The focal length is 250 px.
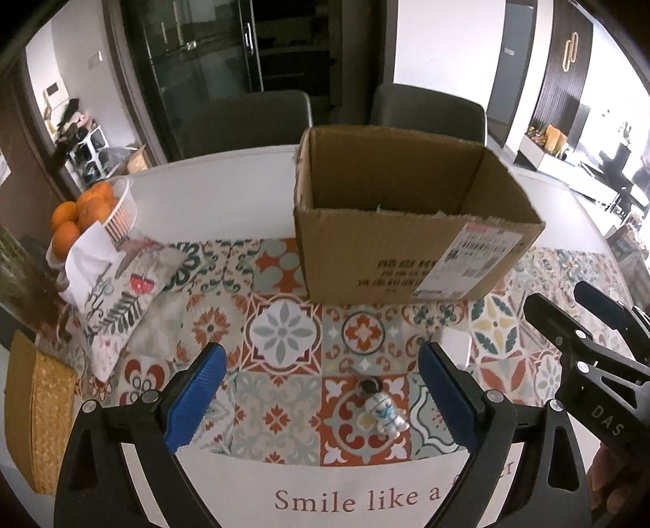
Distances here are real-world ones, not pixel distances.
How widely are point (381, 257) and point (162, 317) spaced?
298 millimetres

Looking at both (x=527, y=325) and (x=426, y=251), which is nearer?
(x=426, y=251)

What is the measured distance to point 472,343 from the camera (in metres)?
0.264

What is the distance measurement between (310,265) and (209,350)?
142 millimetres

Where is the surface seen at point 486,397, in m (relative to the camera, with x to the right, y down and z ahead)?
(0.056, 0.041, 0.064)

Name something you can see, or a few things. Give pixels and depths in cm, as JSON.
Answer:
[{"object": "patterned fabric pouch", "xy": [122, 293], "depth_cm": 25.5}, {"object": "small astronaut figurine", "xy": [382, 410], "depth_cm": 20.9}]

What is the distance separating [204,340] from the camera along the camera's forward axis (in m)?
0.279

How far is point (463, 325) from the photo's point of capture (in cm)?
27.8

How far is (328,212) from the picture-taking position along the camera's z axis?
0.172 meters

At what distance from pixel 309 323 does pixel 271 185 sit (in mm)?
285

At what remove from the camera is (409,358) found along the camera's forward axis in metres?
0.261

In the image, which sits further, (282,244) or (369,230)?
(282,244)

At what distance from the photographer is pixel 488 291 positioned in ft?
0.886

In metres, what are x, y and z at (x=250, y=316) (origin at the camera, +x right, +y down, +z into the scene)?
(-0.088, 0.049, 0.294)

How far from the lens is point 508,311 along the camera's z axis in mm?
282

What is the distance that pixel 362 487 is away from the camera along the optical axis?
0.605 feet

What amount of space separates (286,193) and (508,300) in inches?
16.03

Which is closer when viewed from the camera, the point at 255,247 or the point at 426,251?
the point at 426,251
